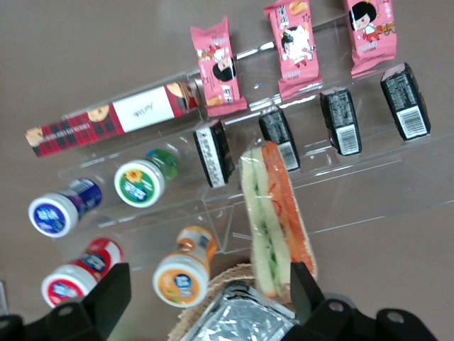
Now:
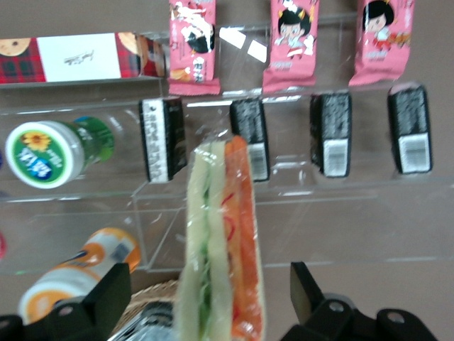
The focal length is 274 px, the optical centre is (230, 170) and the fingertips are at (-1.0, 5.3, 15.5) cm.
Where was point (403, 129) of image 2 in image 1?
[398, 105]
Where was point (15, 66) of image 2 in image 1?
[102, 127]
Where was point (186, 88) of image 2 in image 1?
[221, 109]
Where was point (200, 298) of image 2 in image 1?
[268, 256]
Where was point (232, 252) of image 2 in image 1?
[283, 223]
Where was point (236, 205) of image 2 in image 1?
[279, 191]
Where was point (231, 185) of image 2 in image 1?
[273, 178]
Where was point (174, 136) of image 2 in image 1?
[222, 151]
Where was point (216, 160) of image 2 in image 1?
[258, 162]
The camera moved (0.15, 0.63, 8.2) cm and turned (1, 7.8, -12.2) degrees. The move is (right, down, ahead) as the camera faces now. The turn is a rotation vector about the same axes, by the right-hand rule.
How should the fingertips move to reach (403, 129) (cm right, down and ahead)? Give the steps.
Same point in image 1: (398, 105)
Lens distortion: small
With the camera's turn undone = (398, 105) rotated by (-1, -7.8, 12.2) degrees = (359, 145)
Disparity in x = 359 − 403 = -44 px
Pixels from centre = 359 − 230 = 129 px
Depth = (focal length × move right − pixels from centre × move ahead) / disparity = (274 × 0.15 − 129 × 8.2) / (-44) = (41.1 − 1057.8) / (-44) = -1016.7 / (-44) = 23.1 cm
Right of the camera ≈ 14.8 cm
Down from the camera ≈ -3.5 cm
From the fingertips = (right, down, depth) − fingertips = (14.8, -3.5, 23.1) − (-1.0, 5.3, 15.5) = (15.8, -8.8, 7.6) cm
Between the fingers? no
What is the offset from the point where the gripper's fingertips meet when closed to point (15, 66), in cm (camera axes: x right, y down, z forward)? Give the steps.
Same point in image 1: (102, 127)
Lens distortion: small
With the camera's turn undone = (102, 127) rotated by (-1, -7.8, 12.2) degrees = (67, 97)
Disparity in x = 67 − 15 = 52 px
Pixels from centre = 67 − 230 = -163 px
Depth = (focal length × move right − pixels from centre × move ahead) / disparity = (274 × 0.15 − (-163) × 8.2) / 52 = (41.1 − (-1336.6)) / 52 = 1377.7 / 52 = 26.5 cm
Right of the camera ≈ -20.9 cm
Down from the camera ≈ -10.2 cm
From the fingertips = (right, down, depth) − fingertips = (-20.9, -10.2, 26.5) − (-1.0, 5.3, 15.5) = (-19.9, -15.5, 11.0) cm
Between the fingers? no
